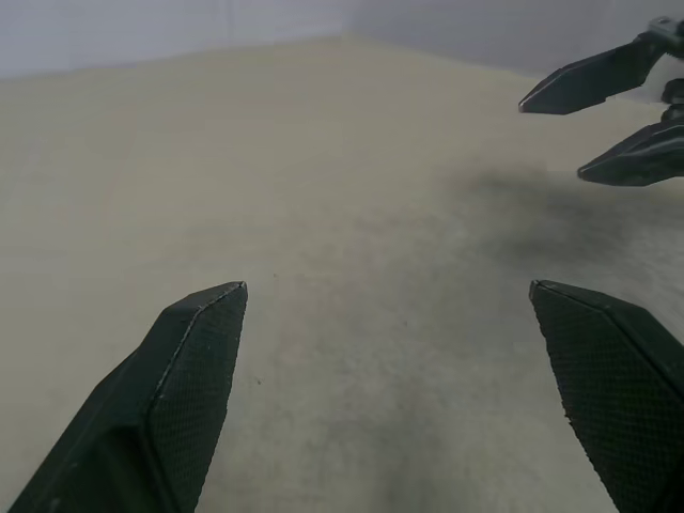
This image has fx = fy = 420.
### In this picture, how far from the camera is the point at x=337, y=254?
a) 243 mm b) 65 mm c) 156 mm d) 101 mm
a)

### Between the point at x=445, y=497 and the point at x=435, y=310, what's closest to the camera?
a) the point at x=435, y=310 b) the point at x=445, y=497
b)

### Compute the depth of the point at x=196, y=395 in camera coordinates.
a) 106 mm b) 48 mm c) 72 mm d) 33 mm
c)

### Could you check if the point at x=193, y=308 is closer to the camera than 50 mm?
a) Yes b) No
b)

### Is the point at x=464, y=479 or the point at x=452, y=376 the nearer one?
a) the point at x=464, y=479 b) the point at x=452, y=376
a)

